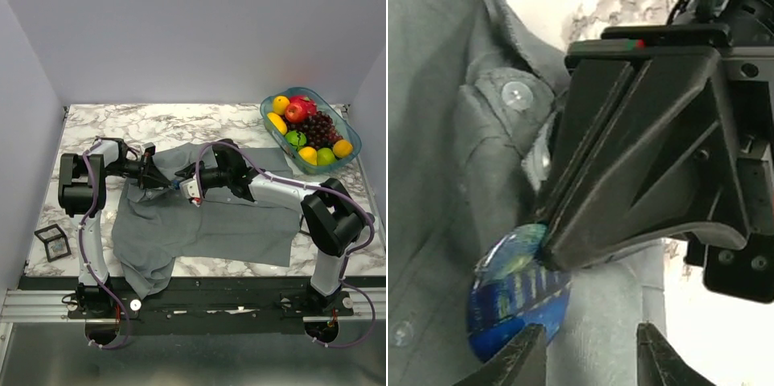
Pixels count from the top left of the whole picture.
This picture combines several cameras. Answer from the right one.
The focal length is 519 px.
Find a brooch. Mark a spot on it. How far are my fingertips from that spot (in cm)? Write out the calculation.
Where the fingertips would meet: at (589, 337), depth ≈ 14.9 cm
Brooch: at (515, 299), depth ≈ 14.1 cm
Ahead = object depth - fingertip depth = 14.1 - 14.9 = -0.8 cm
Right of the fingertips ≈ -2.0 cm
Down from the fingertips ≈ -1.1 cm
Straight-line distance = √(ahead² + right² + down²) = √((-0.8)² + (-2.0)² + (-1.1)²) = 2.4 cm
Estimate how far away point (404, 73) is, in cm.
21.8
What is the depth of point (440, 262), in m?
0.251
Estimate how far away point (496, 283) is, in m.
0.139
